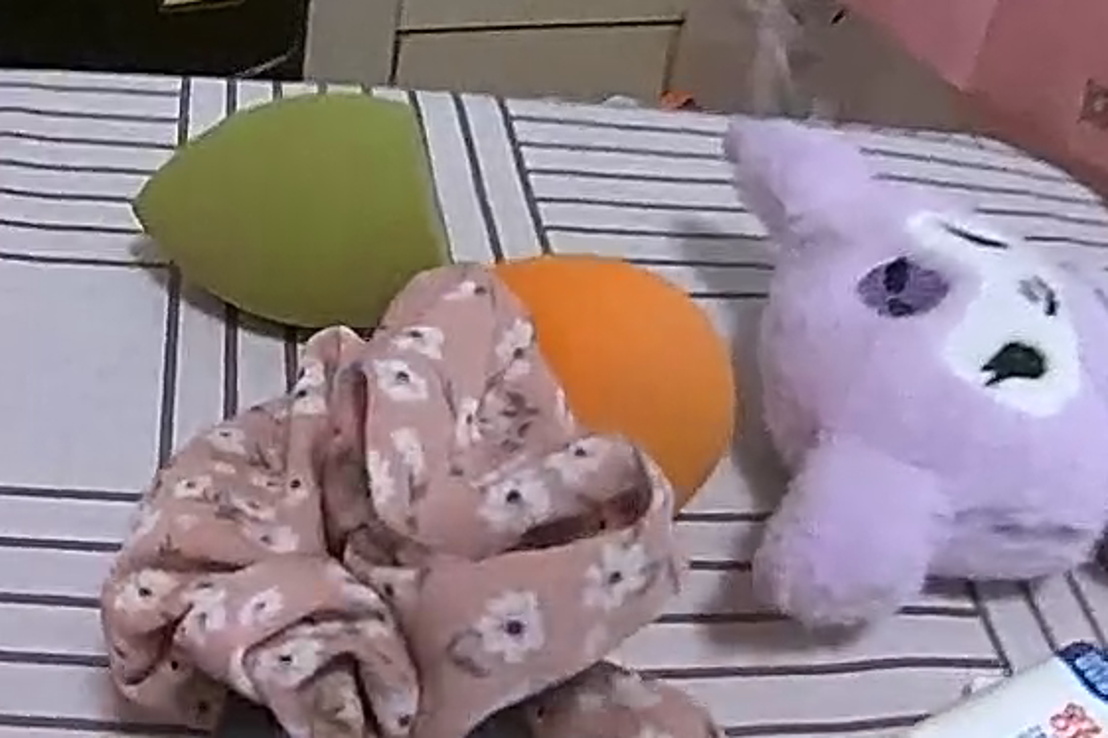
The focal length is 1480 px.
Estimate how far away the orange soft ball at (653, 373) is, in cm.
21.7
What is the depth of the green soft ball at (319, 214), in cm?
24.8
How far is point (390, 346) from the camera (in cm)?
15.4
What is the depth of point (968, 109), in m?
0.94
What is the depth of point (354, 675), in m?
0.13
